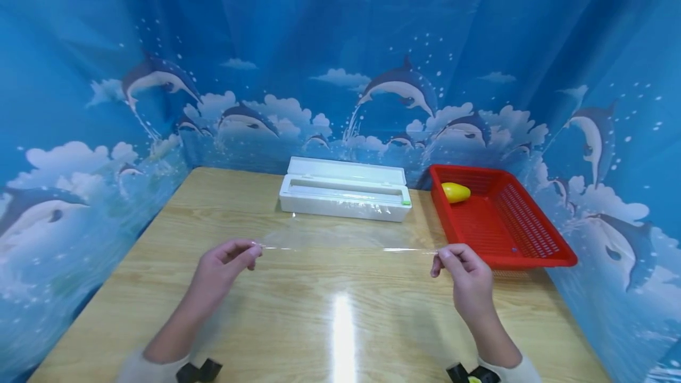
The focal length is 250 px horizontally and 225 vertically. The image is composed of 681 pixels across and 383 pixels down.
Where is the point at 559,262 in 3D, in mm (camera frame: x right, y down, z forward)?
(473, 169, 547)

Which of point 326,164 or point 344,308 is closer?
point 344,308

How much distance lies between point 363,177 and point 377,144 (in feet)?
0.36

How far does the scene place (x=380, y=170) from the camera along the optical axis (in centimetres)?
74.2

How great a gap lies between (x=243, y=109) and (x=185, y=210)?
0.32 m

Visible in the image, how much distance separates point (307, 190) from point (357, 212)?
0.485 ft

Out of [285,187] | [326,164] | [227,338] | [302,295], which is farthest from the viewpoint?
[326,164]

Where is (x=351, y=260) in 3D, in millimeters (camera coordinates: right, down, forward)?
(25, 182, 601)

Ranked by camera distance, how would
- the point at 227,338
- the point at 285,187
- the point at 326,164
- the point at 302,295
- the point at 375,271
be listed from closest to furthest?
the point at 227,338
the point at 302,295
the point at 375,271
the point at 285,187
the point at 326,164

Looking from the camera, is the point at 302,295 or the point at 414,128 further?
the point at 414,128

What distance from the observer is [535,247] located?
25.30 inches

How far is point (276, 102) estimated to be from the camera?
622 mm

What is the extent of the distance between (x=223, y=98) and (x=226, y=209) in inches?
12.18

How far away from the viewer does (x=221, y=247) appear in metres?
0.37

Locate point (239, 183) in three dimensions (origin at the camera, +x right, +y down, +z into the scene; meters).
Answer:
(-0.295, -0.027, 0.731)

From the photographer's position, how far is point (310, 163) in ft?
2.37

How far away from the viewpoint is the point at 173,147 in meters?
0.67

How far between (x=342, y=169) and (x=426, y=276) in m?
0.38

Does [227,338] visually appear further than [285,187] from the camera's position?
No

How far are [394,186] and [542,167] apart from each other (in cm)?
38.6

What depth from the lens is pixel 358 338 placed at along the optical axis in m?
0.47

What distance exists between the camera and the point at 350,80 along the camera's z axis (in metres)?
0.58

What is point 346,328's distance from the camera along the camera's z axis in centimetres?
48.5
